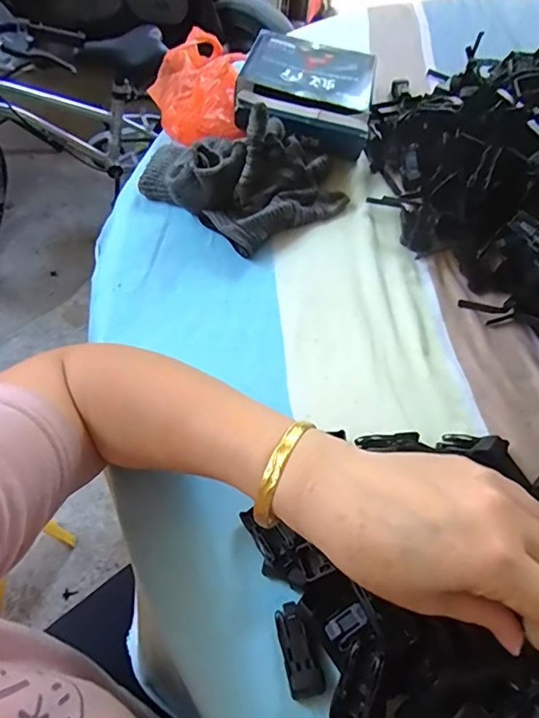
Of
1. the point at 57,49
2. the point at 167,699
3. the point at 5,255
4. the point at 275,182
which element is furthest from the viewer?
the point at 5,255

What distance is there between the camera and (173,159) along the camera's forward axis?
48.2 centimetres

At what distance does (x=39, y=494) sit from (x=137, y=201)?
0.335 meters

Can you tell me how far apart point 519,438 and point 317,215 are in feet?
0.882

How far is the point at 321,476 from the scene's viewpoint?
22.3 centimetres

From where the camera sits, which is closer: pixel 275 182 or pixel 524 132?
pixel 524 132

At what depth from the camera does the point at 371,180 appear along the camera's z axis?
1.735ft

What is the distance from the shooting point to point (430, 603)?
21.0 cm

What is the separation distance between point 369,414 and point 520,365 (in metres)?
0.136

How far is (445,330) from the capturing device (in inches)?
16.48

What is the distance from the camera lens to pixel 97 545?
113.1cm

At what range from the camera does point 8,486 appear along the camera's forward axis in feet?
0.793

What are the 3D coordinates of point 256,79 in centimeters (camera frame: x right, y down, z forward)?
(-1.3, -28.9, 51.1)

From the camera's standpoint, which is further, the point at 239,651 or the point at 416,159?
the point at 416,159

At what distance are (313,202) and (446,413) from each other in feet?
0.789

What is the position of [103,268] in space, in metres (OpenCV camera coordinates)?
(-0.155, -0.084, 0.461)

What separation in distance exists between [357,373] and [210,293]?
0.147 metres

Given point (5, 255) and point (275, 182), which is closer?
point (275, 182)

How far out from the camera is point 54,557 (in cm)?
109.4

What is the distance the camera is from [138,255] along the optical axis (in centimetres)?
46.2

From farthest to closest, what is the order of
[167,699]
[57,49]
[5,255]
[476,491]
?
[5,255], [57,49], [167,699], [476,491]

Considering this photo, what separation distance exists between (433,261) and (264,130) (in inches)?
7.69

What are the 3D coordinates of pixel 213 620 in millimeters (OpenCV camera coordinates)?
(-36, 164, 312)
